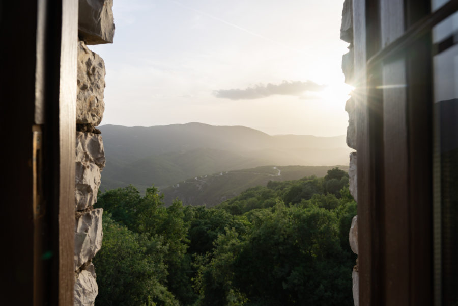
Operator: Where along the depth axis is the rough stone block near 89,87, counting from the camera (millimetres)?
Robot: 923mm
